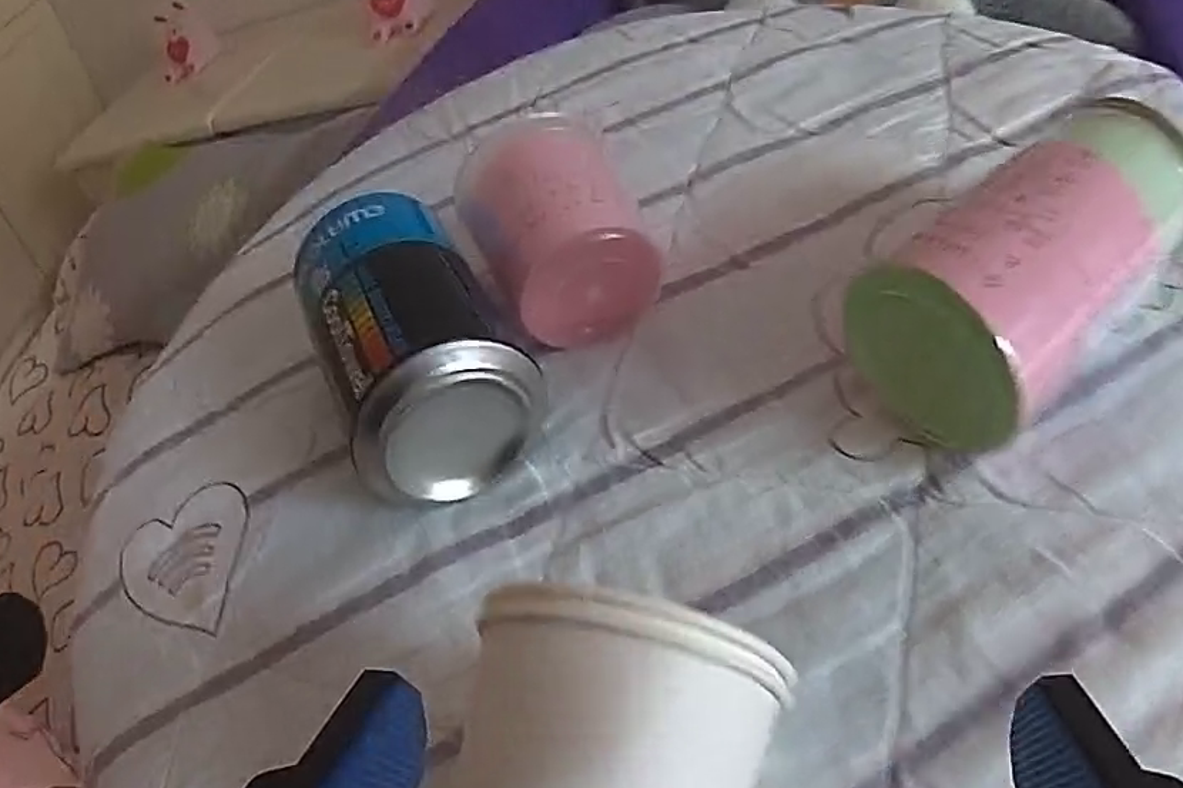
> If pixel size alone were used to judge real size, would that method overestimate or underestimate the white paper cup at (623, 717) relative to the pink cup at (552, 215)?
overestimate
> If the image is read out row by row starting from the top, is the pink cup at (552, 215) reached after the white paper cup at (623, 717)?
no
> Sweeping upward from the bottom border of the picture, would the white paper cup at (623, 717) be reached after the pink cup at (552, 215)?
no
